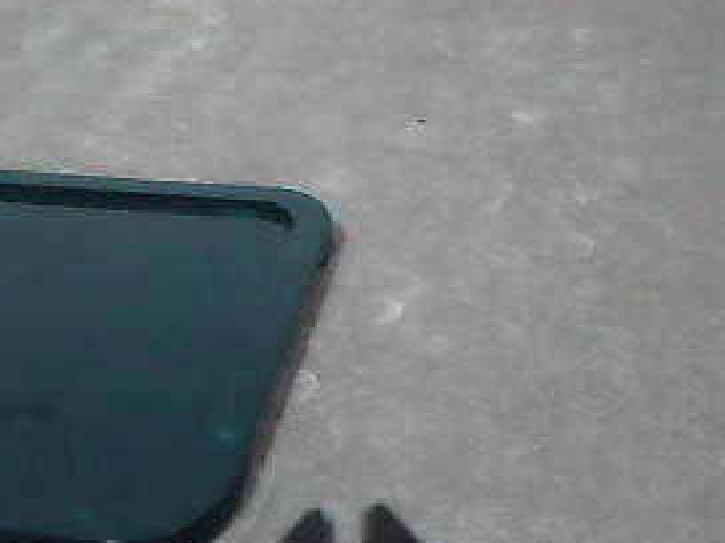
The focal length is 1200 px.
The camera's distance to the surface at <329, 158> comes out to 0.433 metres.
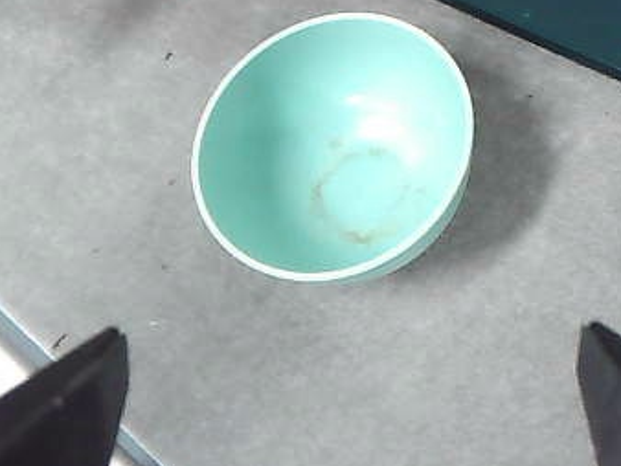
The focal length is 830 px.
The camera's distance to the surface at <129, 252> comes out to 0.413 metres.
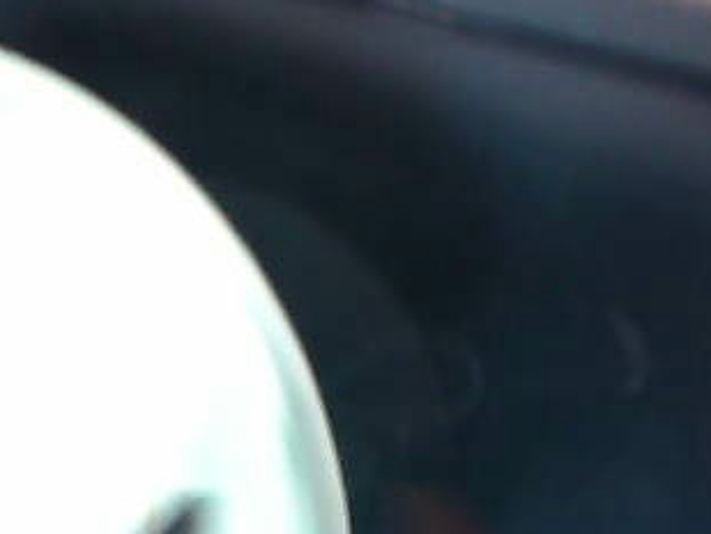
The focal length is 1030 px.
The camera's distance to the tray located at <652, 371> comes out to 0.150 metres.
